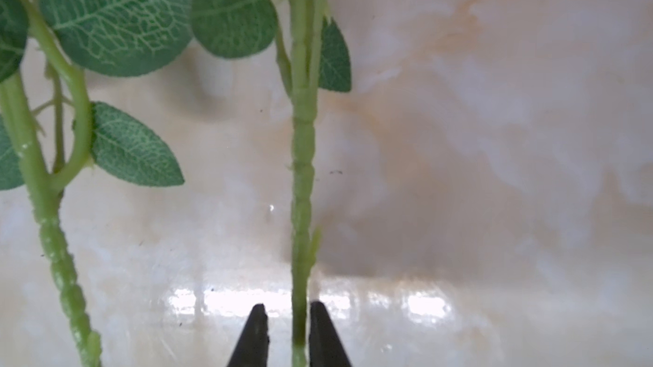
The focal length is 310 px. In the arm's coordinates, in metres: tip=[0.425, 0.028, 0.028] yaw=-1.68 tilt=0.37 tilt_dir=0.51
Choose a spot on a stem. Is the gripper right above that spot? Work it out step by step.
Stem: at (12, 95)
Where the gripper would land: (299, 294)
Offset right in the image: about -0.058 m
Offset up in the image: about 0.064 m
Image right, in the arm's axes = (cos(yaw), sin(yaw)) = (cos(-1.68), sin(-1.68)) = (-0.109, -0.994)
Image up, in the arm's axes = (-sin(yaw), cos(yaw)) = (0.994, -0.109)
Move = offset right * image right + offset up * image up = -0.058 * (-0.109, -0.994) + 0.064 * (0.994, -0.109) = (0.070, 0.051) m
Goal = tip + move = (0.425, 0.028) + (0.070, 0.051) = (0.495, 0.079) m
Distance to move = sqrt(0.070^2 + 0.051^2) = 0.087 m
Lined up (within 0.02 m)? 0.087 >= 0.02, so no
